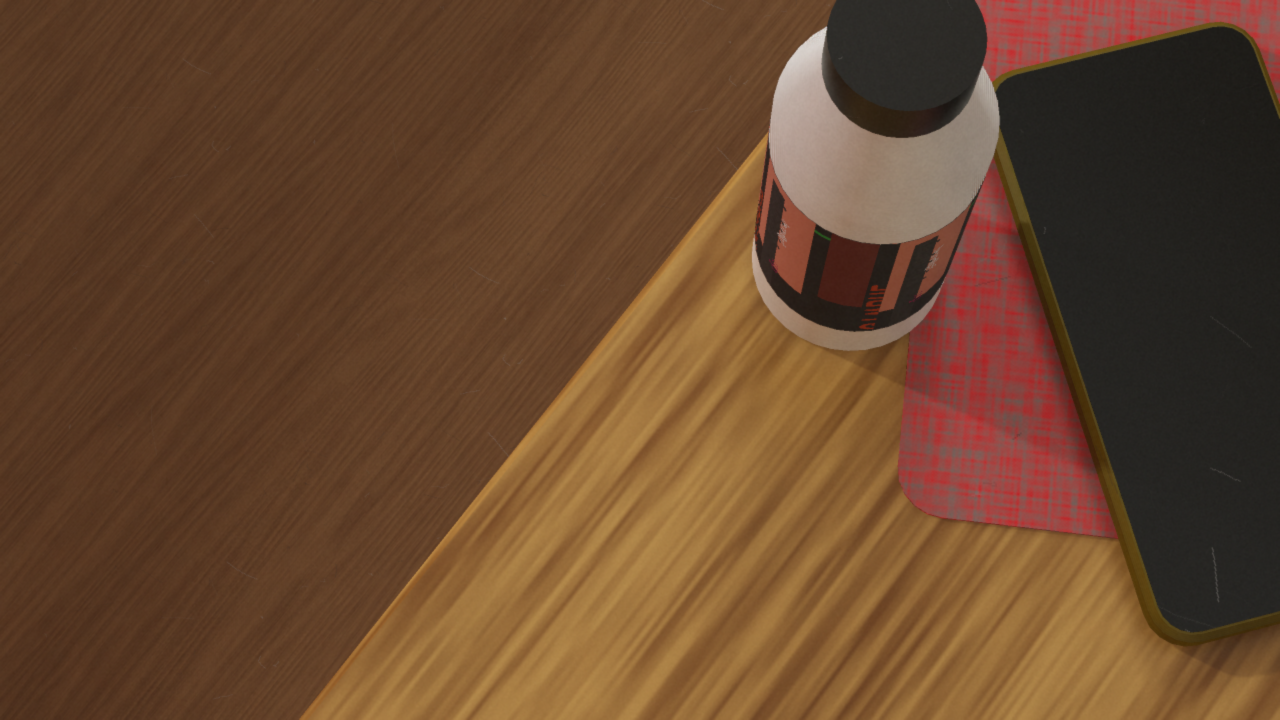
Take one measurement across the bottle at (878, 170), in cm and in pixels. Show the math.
True span ≈ 4.5 cm
Edge pixels: (765, 154), (981, 185)
Span in the image = √((981 - 765)² + (185 - 154)²) = 218 px
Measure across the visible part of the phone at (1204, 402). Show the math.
True span ≈ 14.4 cm
Edge pixels: (1115, 45), (1261, 628)
Span in the image = √((1261 - 1115)² + (628 - 45)²) = 601 px
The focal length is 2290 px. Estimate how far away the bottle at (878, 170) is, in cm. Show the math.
Distance from the camera = focal length × true span / span in the image = 2290 × 4.5 / 218 = 47.3 cm
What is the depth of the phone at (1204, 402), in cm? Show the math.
Distance from the camera = focal length × true span / span in the image = 2290 × 14.4 / 601 = 54.9 cm
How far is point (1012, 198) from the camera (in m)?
0.543
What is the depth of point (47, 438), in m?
1.223
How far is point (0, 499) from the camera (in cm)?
121.3
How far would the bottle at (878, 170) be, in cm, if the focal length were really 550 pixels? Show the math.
Distance from the camera = focal length × true span / span in the image = 550 × 4.5 / 218 = 11.4 cm
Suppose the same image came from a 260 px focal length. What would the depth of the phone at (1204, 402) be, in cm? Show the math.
Distance from the camera = focal length × true span / span in the image = 260 × 14.4 / 601 = 6.2 cm
